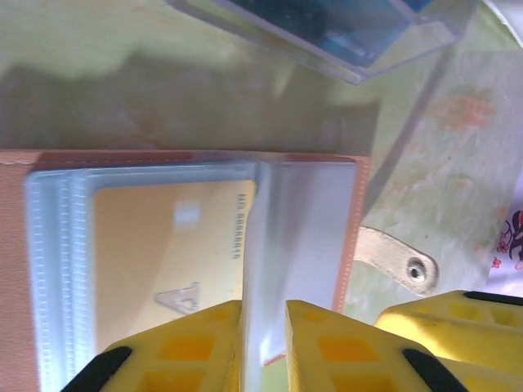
Which sits further from the lens, the surface at (247,231) or the yellow card at (164,246)? -> the surface at (247,231)
Based on this photo, what's the distance between the surface at (473,343) and the yellow card at (164,246)? -> 4.0 in
Nearer to camera: the surface at (463,224), or the surface at (112,220)? -> the surface at (112,220)
Please report the distance between the lens and the surface at (71,303). -> 3.3 in
Find the real distance, not the image one, between the surface at (247,231) and the surface at (88,125). -> 2.5 in
What distance separates the surface at (88,125) from the camera? -> 3.4 in
